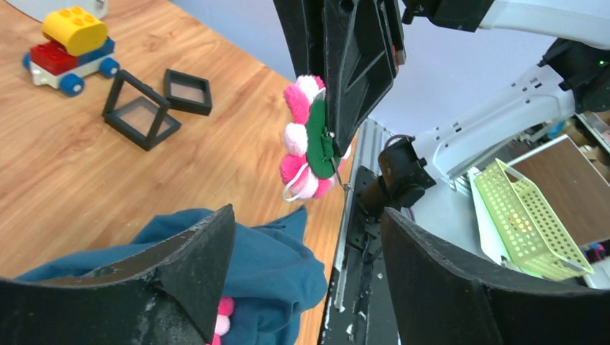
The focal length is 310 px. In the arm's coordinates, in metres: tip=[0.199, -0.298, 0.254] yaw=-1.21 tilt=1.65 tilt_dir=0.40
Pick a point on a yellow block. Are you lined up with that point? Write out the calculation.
Yellow block: pixel (70, 26)
Going straight down, the gripper lands at: (192, 343)
Error right in the picture: about -0.236 m
Error up in the picture: about 0.277 m
Picture right, in the arm's axes = (cos(yaw), sin(yaw)) = (cos(-1.21), sin(-1.21)) = (0.353, -0.936)
Picture up, in the arm's axes = (-sin(yaw), cos(yaw)) = (0.936, 0.353)
Move = error right * picture right + error up * picture up = -0.236 * (0.353, -0.936) + 0.277 * (0.936, 0.353) = (0.176, 0.319) m
Target = tip + move = (0.199, -0.298) + (0.176, 0.319) = (0.375, 0.021) m
Length of the move = sqrt(0.176^2 + 0.319^2) = 0.364 m
Lined up (within 0.02 m)? 0.364 >= 0.02, so no
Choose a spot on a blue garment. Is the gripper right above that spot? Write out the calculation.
Blue garment: pixel (276, 285)
Going straight down, the gripper lands at: (192, 343)
Error right in the picture: about 0.027 m
Error up in the picture: about 0.008 m
Picture right, in the arm's axes = (cos(yaw), sin(yaw)) = (cos(-1.21), sin(-1.21)) = (0.353, -0.936)
Picture up, in the arm's axes = (-sin(yaw), cos(yaw)) = (0.936, 0.353)
Move = error right * picture right + error up * picture up = 0.027 * (0.353, -0.936) + 0.008 * (0.936, 0.353) = (0.017, -0.022) m
Target = tip + move = (0.199, -0.298) + (0.017, -0.022) = (0.216, -0.320) m
Length of the move = sqrt(0.017^2 + (-0.022)^2) = 0.028 m
Lined up (within 0.02 m)? 0.028 >= 0.02, so no
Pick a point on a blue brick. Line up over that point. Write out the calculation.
Blue brick: pixel (106, 49)
Going straight down, the gripper lands at: (192, 343)
Error right in the picture: about -0.217 m
Error up in the picture: about 0.328 m
Picture right, in the arm's axes = (cos(yaw), sin(yaw)) = (cos(-1.21), sin(-1.21)) = (0.353, -0.936)
Picture up, in the arm's axes = (-sin(yaw), cos(yaw)) = (0.936, 0.353)
Move = error right * picture right + error up * picture up = -0.217 * (0.353, -0.936) + 0.328 * (0.936, 0.353) = (0.230, 0.319) m
Target = tip + move = (0.199, -0.298) + (0.230, 0.319) = (0.429, 0.021) m
Length of the move = sqrt(0.230^2 + 0.319^2) = 0.393 m
Lined up to begin with (within 0.02 m)? 0.393 >= 0.02, so no
